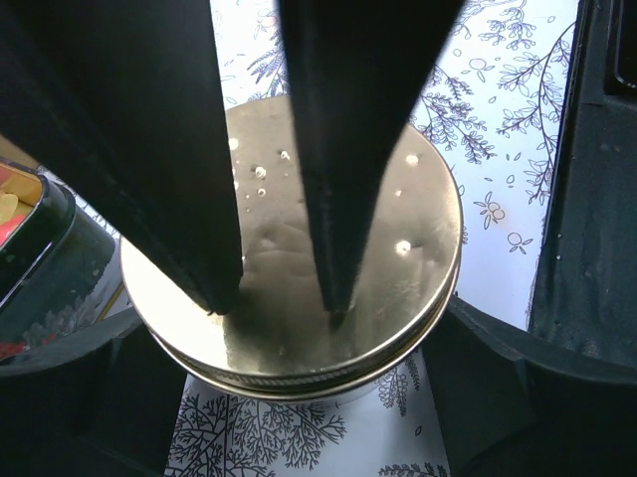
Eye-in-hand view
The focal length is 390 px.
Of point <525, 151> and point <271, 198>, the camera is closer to point <271, 198>.
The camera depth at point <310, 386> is 3.2in.
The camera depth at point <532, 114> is 7.5in.
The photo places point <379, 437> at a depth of 5.2in.
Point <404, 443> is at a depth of 5.1in.
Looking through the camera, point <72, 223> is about 5.2in away.
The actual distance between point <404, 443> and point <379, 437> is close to 0.3in.
